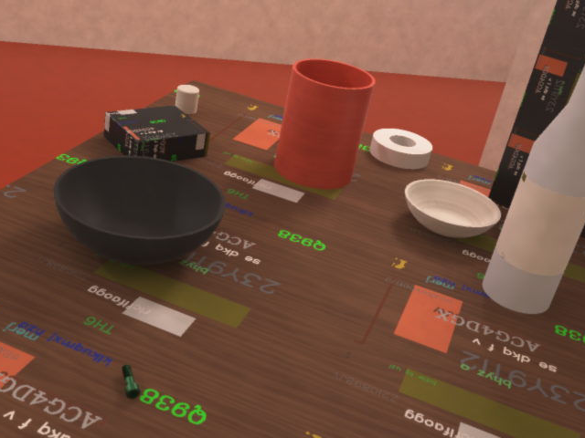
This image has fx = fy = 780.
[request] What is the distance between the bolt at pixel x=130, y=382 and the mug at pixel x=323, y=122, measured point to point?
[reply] about 36.9 centimetres
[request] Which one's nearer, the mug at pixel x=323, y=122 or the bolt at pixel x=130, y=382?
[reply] the bolt
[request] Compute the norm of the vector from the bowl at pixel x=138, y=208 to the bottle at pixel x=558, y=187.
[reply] about 35.5 centimetres
